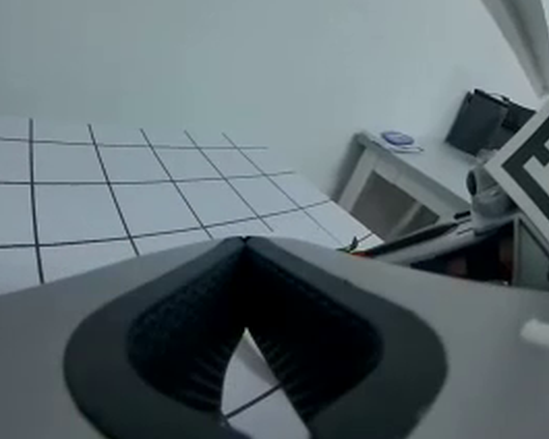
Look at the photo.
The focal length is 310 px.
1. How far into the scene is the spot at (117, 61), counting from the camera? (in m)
0.362 metres
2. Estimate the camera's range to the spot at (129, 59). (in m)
0.369 metres
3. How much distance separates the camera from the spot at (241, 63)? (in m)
0.477 metres
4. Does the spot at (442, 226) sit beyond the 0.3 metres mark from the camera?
no
